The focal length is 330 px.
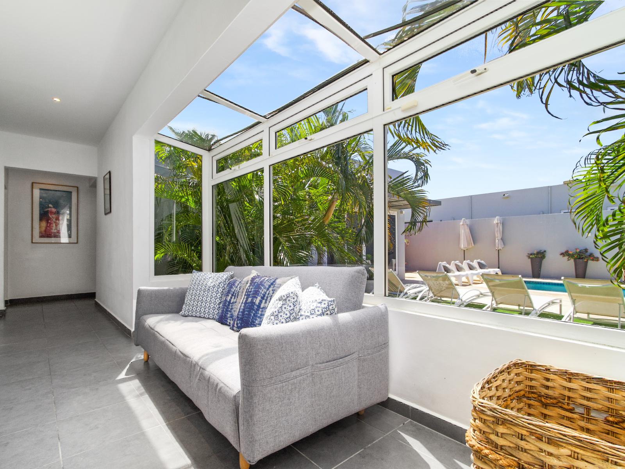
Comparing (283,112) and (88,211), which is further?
(88,211)

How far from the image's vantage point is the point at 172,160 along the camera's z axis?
4.43 meters

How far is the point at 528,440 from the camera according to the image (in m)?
1.06

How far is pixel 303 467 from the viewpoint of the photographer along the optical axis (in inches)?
63.1

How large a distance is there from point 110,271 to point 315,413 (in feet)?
15.2

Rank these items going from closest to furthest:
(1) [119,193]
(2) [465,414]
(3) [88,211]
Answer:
1. (2) [465,414]
2. (1) [119,193]
3. (3) [88,211]

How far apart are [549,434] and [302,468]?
1.09 meters

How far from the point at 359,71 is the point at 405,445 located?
2448mm

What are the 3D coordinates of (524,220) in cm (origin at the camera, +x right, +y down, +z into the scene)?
(109, -7, 171)

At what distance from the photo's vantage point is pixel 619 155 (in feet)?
4.56

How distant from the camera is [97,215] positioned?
603cm

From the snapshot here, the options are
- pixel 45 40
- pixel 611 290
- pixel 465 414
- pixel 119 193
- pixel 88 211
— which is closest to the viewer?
pixel 611 290

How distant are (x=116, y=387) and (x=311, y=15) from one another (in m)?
2.99

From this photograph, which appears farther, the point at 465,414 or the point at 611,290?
the point at 465,414

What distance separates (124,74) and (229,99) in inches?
53.1

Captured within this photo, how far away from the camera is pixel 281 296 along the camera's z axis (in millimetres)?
2039

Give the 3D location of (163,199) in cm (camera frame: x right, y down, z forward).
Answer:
(-193, -46, 431)

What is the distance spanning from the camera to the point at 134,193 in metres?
3.98

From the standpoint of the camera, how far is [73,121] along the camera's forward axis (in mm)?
4875

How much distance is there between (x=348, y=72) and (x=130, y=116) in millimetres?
2926

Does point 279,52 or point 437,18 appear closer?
point 437,18

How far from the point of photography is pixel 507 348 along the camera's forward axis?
1648 millimetres

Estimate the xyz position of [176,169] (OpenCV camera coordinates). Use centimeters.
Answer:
(-184, -87, 447)
